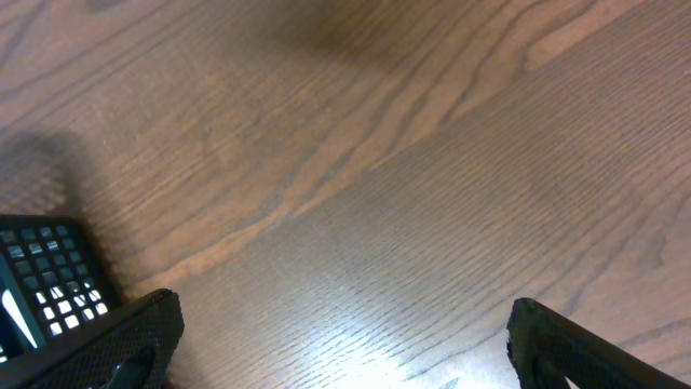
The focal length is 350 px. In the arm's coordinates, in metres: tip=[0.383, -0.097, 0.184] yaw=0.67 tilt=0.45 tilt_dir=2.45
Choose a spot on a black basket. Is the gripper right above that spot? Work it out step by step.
Black basket: at (43, 270)
Where the gripper would land: (366, 238)
Offset right in the picture ≈ -0.234 m
Offset up in the picture ≈ -0.023 m
Picture right, in the arm's axes = (cos(yaw), sin(yaw)) = (cos(0.67), sin(0.67)) = (0.784, 0.621)
Picture up, in the arm's axes = (-sin(yaw), cos(yaw)) = (-0.621, 0.784)
Move = offset right · picture right + offset up · picture up = -0.234 · (0.784, 0.621) + (-0.023) · (-0.621, 0.784) = (-0.169, -0.163) m
Goal = tip + move = (0.383, -0.097) + (-0.169, -0.163) = (0.214, -0.260) m
Distance to move = √((-0.169)² + (-0.163)²) = 0.235 m
Lined up (within 0.02 m)? 0.235 ≥ 0.02, so no
